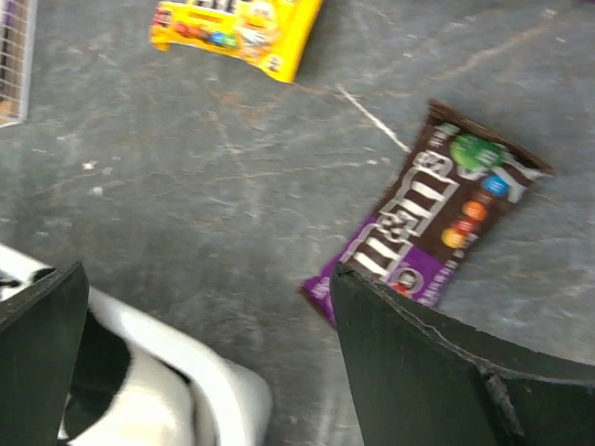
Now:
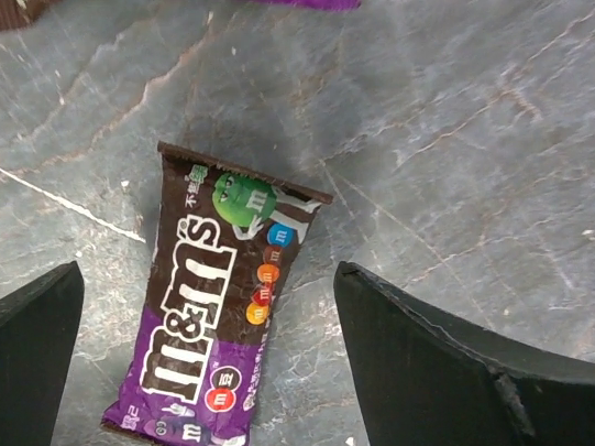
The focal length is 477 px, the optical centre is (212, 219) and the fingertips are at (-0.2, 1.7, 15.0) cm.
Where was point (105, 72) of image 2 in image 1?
[447, 40]
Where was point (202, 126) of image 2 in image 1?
[509, 90]
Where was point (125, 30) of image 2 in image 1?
[476, 14]
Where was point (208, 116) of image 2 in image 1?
[517, 84]
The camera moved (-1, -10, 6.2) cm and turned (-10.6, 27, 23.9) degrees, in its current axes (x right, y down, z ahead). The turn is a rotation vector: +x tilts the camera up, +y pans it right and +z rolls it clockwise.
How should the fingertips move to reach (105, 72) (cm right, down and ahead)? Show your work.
Match in image 1: (447, 40)
Lens distortion: small
Corrected for the turn = (447, 40) rotated by (10.6, -27, -23.9) degrees = (111, -88)
Parallax in y = -88 − 72 = -160 px
Pixels from centre = -88 − 219 = -307 px
Depth = (focal length × move down − pixels from centre × move ahead) ÷ parallax = (477 × (-10) − (-307) × 6.2) ÷ (-160) = (-4770 − (-1903.4)) ÷ (-160) = -2866.6 ÷ (-160) = 17.9 cm
Right of the camera = (x − centre x) × depth ÷ focal length = (105 − 212) × 17.9 ÷ 477 = -4.0 cm
Down from the camera = (y − centre y) × depth ÷ focal length = (72 − 219) × 17.9 ÷ 477 = -5.5 cm
From the fingertips = (right, down, depth) − fingertips = (-4.0, -5.5, 17.9) − (-0.2, 1.7, 15.0) = (-3.8, -7.2, 2.9) cm
Between the fingers? no
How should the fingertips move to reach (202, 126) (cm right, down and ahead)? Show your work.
Match in image 1: (509, 90)
Lens distortion: small
Corrected for the turn = (509, 90) rotated by (10.6, -27, -23.9) degrees = (182, -47)
Parallax in y = -47 − 126 = -173 px
Pixels from centre = -47 − 219 = -266 px
Depth = (focal length × move down − pixels from centre × move ahead) ÷ parallax = (477 × (-10) − (-266) × 6.2) ÷ (-173) = (-4770 − (-1649.2)) ÷ (-173) = -3120.8 ÷ (-173) = 18.0 cm
Right of the camera = (x − centre x) × depth ÷ focal length = (202 − 212) × 18.0 ÷ 477 = -0.4 cm
Down from the camera = (y − centre y) × depth ÷ focal length = (126 − 219) × 18.0 ÷ 477 = -3.5 cm
From the fingertips = (right, down, depth) − fingertips = (-0.4, -3.5, 18.0) − (-0.2, 1.7, 15.0) = (-0.2, -5.2, 3.0) cm
Between the fingers? no
